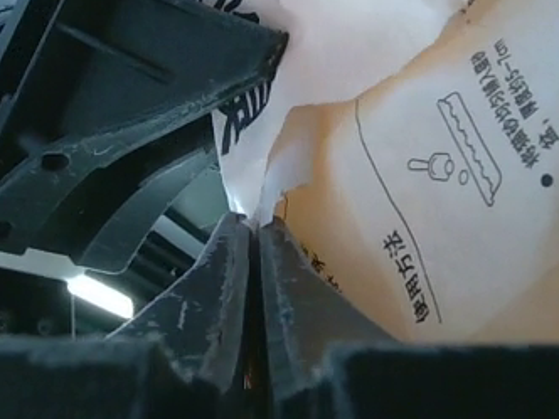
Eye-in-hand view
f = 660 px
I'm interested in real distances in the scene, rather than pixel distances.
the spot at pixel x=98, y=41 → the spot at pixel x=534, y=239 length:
14.2 centimetres
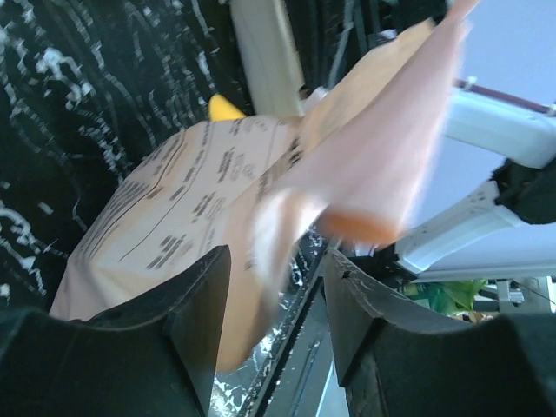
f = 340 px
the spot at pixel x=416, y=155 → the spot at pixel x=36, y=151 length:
25.3 centimetres
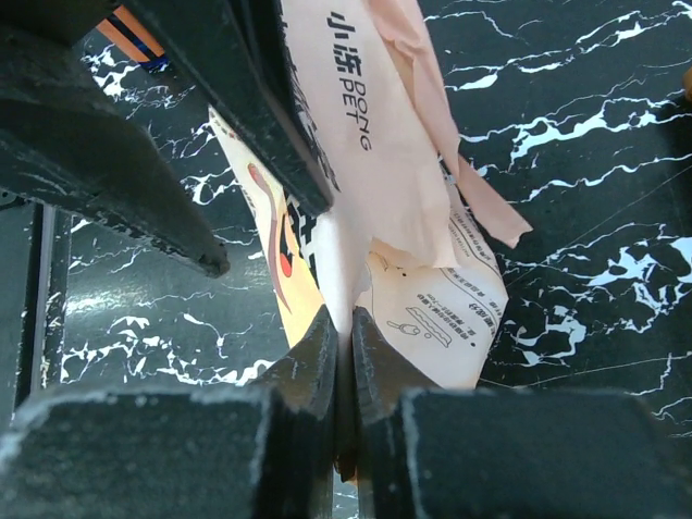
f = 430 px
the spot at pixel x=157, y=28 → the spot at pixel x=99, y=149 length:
4.1 centimetres
